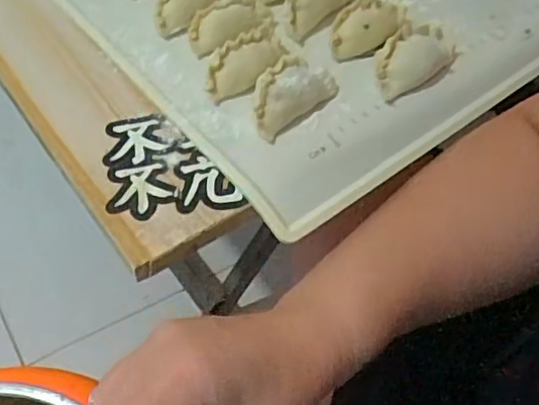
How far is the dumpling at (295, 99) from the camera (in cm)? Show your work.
Edge pixels: (258, 131), (332, 76)
Physical size ≈ 5.3 cm
Size in pixels = √((332 − 258)² + (131 − 76)²) = 92 px
Focal length ≈ 620 px
Distance = focal length × physical size ÷ size in pixels = 620 × 5.3 ÷ 92 = 35.7 cm
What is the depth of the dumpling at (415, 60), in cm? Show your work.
Edge pixels: (382, 98), (454, 44)
Physical size ≈ 5.3 cm
Size in pixels = √((454 − 382)² + (98 − 44)²) = 90 px
Distance = focal length × physical size ÷ size in pixels = 620 × 5.3 ÷ 90 = 36.5 cm
